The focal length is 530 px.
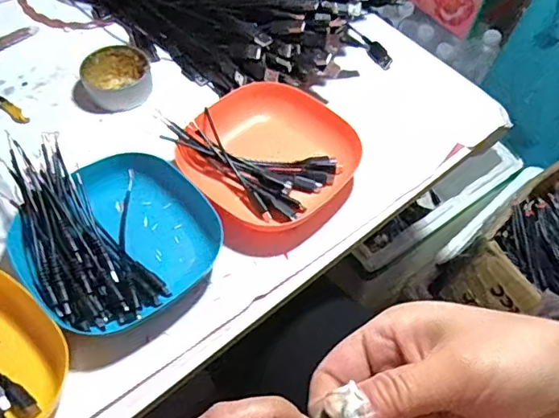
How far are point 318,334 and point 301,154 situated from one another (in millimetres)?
162

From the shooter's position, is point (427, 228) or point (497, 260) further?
point (427, 228)

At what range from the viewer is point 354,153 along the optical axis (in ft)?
1.491

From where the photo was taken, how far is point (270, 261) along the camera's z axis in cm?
41.2

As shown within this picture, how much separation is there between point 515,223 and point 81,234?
49.6 centimetres

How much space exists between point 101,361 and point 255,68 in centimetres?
28.6

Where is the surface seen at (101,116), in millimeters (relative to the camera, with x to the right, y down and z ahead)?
(-167, -86, 493)

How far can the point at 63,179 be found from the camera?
41.4 cm

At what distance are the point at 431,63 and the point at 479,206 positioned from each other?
0.341 meters

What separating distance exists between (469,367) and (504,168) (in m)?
0.706

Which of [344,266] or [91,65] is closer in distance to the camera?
[91,65]

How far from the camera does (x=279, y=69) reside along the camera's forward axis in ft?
1.611

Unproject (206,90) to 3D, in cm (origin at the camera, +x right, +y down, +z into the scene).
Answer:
(-7.2, -11.7, 51.9)

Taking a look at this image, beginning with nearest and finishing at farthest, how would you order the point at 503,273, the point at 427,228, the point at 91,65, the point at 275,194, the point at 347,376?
the point at 347,376, the point at 275,194, the point at 91,65, the point at 503,273, the point at 427,228

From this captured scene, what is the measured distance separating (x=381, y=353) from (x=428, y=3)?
0.928 meters

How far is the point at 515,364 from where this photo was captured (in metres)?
0.218

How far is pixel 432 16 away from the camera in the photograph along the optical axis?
1.019 metres

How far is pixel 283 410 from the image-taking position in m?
0.216

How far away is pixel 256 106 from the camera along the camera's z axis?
1.567ft

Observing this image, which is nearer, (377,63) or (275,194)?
(275,194)

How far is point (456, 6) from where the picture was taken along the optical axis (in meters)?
0.967

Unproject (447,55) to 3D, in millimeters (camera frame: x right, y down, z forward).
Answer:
(321, -293, 1007)

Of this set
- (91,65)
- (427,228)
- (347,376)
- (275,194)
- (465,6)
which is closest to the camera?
(347,376)
